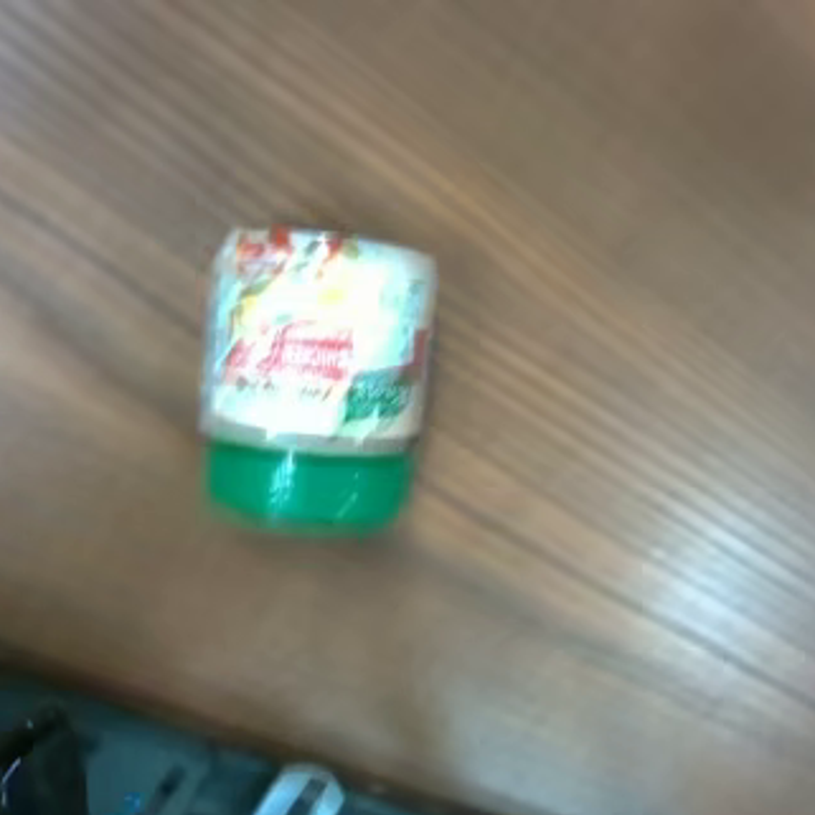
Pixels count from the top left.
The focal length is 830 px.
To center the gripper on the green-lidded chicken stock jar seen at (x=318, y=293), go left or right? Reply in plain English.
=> The green-lidded chicken stock jar? left.
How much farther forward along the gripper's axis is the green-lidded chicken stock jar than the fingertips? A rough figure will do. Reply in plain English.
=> About 16 centimeters along the axis.
